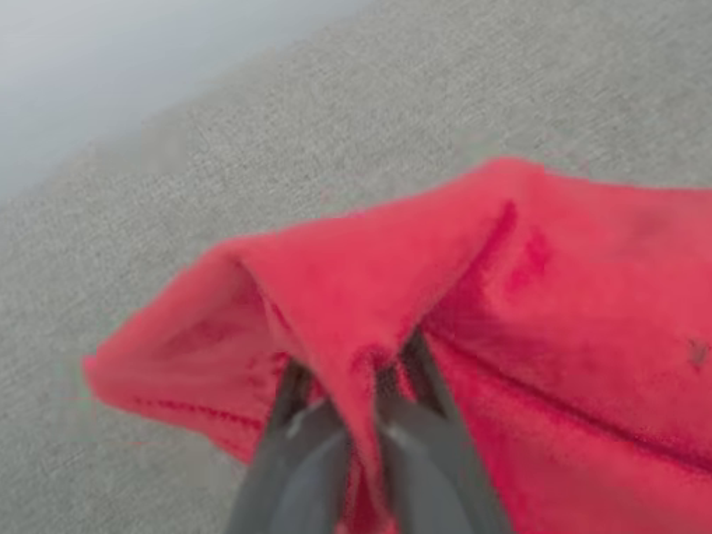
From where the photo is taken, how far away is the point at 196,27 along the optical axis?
45.4cm

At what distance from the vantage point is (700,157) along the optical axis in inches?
10.36

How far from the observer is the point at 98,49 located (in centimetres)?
43.1

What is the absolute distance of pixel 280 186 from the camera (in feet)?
0.949

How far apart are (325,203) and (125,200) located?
3.55 inches

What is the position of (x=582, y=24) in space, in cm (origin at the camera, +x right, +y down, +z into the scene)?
(10.3, -11.0, 30.4)

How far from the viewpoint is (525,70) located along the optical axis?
0.296 meters

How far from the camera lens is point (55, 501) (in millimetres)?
247

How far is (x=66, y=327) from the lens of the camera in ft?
0.907

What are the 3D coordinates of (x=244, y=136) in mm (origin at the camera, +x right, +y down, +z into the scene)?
(-50, -58, 305)

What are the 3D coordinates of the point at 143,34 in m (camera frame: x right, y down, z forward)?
(-0.139, -0.152, 0.439)

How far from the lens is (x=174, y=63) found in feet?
1.536

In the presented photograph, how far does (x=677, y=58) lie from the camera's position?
0.288m
